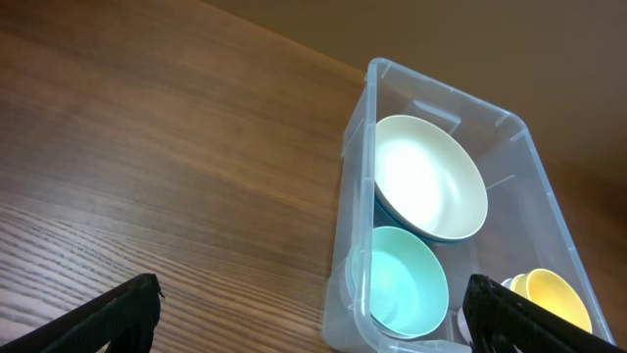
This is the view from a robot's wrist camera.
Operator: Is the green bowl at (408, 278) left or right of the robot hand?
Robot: right
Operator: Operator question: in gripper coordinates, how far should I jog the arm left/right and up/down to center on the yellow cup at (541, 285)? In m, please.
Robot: right: 0.241 metres, down: 0.177 metres
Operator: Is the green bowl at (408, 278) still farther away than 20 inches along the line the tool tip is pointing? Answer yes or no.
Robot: no
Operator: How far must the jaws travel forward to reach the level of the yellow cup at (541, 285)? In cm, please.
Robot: 17.9 centimetres
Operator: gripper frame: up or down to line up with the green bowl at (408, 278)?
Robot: down
